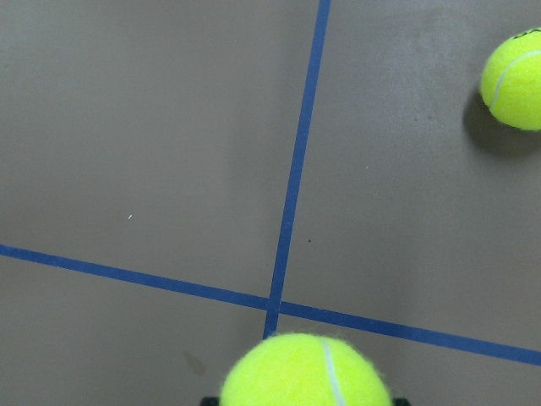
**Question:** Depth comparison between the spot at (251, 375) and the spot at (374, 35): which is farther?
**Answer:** the spot at (374, 35)

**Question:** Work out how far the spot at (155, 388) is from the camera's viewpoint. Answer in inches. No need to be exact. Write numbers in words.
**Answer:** thirteen inches

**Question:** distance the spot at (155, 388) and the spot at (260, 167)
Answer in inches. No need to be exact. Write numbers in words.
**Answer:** eight inches

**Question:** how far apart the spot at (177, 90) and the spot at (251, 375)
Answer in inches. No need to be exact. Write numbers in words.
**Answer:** twelve inches

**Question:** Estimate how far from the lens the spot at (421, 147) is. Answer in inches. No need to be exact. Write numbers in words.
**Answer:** twelve inches

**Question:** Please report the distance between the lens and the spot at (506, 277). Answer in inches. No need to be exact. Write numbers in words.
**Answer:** eleven inches

